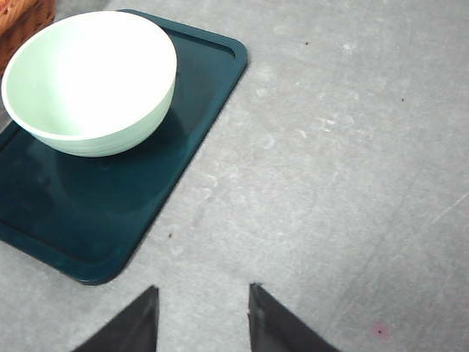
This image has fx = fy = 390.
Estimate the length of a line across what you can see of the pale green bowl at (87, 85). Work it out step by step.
True size ≈ 12.7 cm
Edge pixels: (2, 83), (174, 83)
Apparent size = 174 − 2 = 172 px
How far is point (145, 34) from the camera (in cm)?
32.1
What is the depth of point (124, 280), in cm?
28.1
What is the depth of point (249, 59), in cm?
37.8
